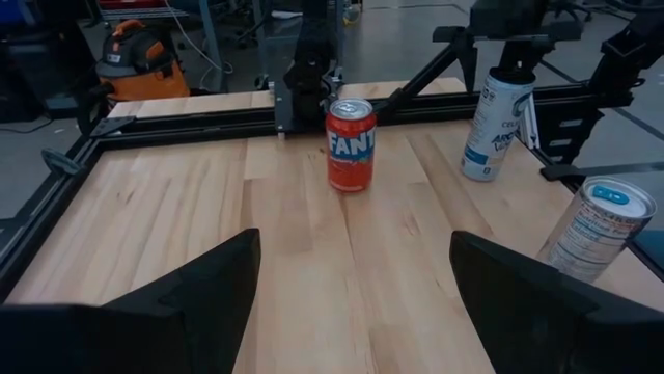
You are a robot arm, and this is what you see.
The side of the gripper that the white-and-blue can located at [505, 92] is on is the right.
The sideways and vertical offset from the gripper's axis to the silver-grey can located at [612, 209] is 21.8 cm to the right and 5.2 cm down.
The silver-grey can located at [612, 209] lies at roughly 27.3 cm from the camera.
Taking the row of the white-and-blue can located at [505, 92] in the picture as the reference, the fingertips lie below it.
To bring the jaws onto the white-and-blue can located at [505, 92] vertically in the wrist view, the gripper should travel 2.8 cm up.
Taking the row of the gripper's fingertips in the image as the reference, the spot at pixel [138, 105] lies above it.
